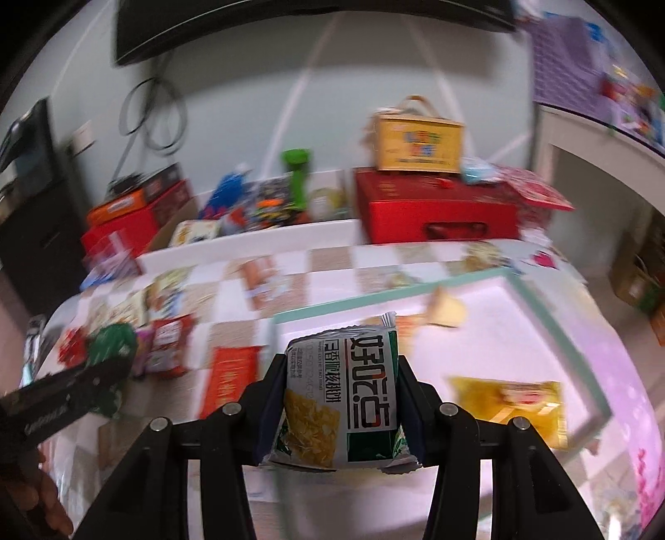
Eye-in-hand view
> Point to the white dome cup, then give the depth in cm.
Not in this picture
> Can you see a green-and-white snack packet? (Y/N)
Y
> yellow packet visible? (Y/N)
Y
